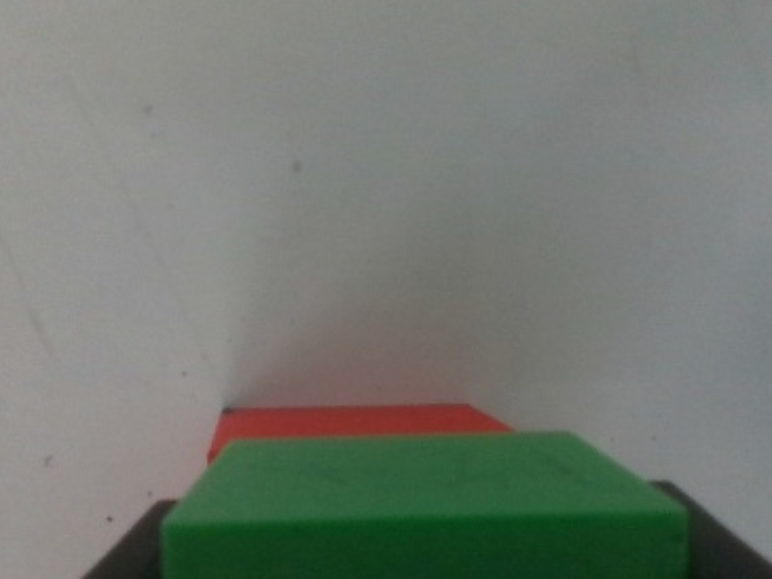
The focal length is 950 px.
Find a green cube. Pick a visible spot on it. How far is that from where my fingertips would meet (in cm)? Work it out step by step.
Where the fingertips would meet: at (425, 556), depth ~ 11.9 cm
Green cube: at (424, 563), depth ~ 9.0 cm
Ahead = object depth - fingertip depth = 9.0 - 11.9 = -2.9 cm
Right of the fingertips ~ -0.1 cm
Down from the fingertips ~ -0.6 cm
Straight-line distance = sqrt(ahead**2 + right**2 + down**2) = sqrt((-2.9)**2 + (-0.1)**2 + (-0.6)**2) = 3.0 cm
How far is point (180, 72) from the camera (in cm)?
18.0
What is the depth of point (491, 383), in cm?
19.1
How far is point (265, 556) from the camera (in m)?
0.09
